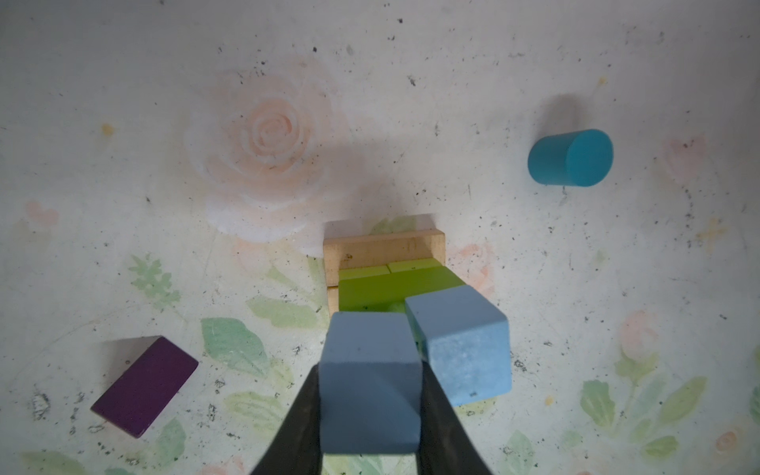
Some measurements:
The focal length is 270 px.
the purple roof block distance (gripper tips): 0.149 meters
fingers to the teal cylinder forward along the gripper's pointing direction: 0.086 meters
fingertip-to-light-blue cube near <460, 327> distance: 0.037 meters
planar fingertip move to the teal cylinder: right by 0.112 meters, up by 0.054 meters
